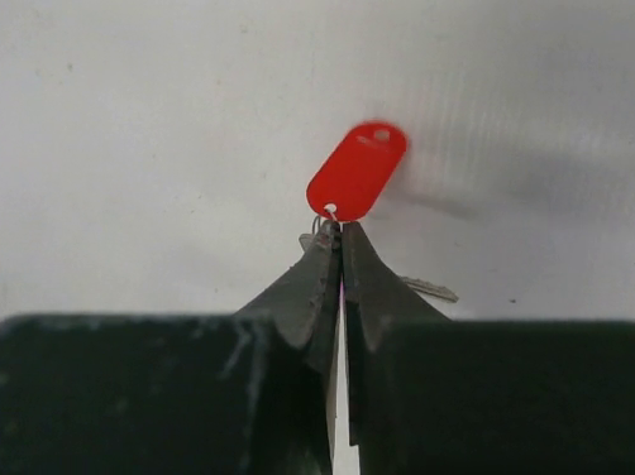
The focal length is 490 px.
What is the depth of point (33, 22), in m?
0.31
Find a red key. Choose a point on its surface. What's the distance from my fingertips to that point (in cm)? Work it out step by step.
Where the fingertips would meet: at (342, 233), depth ≈ 14.9 cm
Red key: at (349, 183), depth ≈ 17.4 cm
Forward = object depth − fingertip depth = 17.4 − 14.9 = 2.5 cm
Right of the fingertips ≈ 0.2 cm
Down from the fingertips ≈ -1.5 cm
Straight-line distance = √(forward² + right² + down²) = √(2.5² + 0.2² + (-1.5)²) = 2.9 cm
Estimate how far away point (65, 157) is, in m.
0.29
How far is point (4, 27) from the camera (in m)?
0.33
